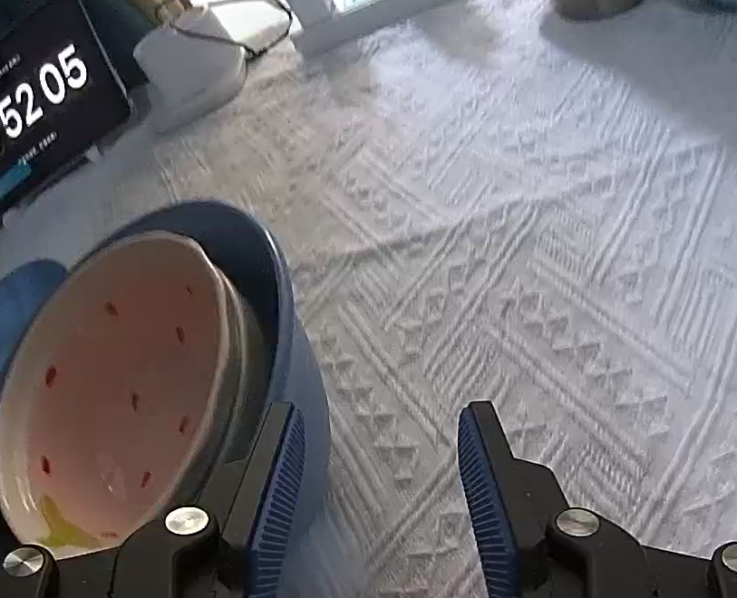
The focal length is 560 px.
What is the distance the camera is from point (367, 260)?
27.2 centimetres

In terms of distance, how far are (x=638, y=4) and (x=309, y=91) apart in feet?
0.819

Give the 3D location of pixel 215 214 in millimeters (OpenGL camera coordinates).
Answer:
(-55, 30, -192)

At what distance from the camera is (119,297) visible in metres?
0.198

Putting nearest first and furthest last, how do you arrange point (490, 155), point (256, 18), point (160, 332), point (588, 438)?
point (588, 438) < point (160, 332) < point (490, 155) < point (256, 18)

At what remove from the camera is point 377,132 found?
13.08 inches

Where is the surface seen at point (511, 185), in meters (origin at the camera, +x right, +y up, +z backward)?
(0.068, 0.054, -0.257)

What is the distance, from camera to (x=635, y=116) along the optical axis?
9.61 inches

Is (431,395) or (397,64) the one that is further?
(397,64)

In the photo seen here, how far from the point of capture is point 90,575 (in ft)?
0.228

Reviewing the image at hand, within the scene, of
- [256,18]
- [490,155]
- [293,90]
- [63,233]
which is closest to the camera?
[490,155]

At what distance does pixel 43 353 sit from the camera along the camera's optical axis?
0.198 m

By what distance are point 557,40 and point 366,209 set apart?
167mm

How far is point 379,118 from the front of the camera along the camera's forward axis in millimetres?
342

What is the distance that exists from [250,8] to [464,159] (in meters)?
0.371

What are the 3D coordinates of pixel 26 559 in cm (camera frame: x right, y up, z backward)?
(-5.1, -4.0, -6.6)

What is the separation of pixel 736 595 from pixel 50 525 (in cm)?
18.9

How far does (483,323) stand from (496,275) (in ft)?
0.076

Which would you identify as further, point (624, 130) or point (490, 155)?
point (490, 155)

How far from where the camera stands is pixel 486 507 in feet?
0.293

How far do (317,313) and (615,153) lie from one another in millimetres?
161

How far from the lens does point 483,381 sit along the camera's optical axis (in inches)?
8.07

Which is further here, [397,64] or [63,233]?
[63,233]
